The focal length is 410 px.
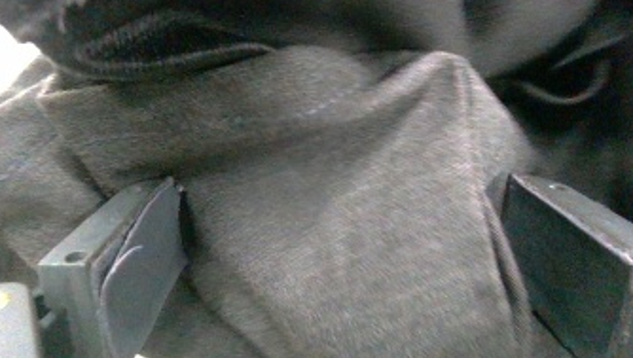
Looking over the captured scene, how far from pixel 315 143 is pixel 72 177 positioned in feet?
0.182

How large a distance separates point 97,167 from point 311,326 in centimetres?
5.8

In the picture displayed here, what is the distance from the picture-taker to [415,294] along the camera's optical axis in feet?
0.262

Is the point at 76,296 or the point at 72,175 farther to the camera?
the point at 72,175

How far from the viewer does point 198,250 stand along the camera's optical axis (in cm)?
9.5

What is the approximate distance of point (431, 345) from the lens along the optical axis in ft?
0.255

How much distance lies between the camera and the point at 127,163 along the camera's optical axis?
90 mm

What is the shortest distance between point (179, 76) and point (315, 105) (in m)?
0.030

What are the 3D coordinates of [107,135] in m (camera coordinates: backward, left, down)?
(-0.088, 0.046, -0.010)

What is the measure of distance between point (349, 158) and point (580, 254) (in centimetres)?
4.8

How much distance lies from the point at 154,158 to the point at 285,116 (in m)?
0.031

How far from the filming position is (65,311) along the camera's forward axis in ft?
0.210

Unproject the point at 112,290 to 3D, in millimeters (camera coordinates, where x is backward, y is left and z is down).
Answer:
(-67, 34, 19)

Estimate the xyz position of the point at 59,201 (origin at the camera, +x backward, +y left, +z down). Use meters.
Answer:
(-0.090, 0.058, 0.005)

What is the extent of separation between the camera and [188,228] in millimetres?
95

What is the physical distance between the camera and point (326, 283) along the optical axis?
0.083 metres

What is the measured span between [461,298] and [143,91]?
7.7 cm

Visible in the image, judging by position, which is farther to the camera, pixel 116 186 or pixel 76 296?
pixel 116 186

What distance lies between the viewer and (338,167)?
0.089m

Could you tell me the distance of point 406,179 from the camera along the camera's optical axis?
0.280 ft
